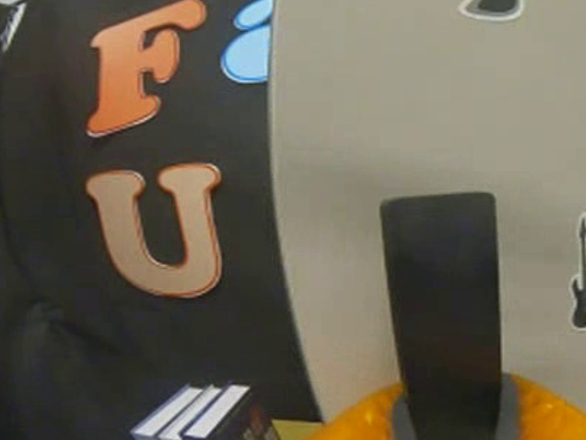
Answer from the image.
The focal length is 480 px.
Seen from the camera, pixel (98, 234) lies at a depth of 40.8in.
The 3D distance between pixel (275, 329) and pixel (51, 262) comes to 23.8in.
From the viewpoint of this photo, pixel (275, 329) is 36.6in away.
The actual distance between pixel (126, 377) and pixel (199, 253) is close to 16.2in.
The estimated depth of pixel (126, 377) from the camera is 40.9in.
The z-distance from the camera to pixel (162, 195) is 38.5in.
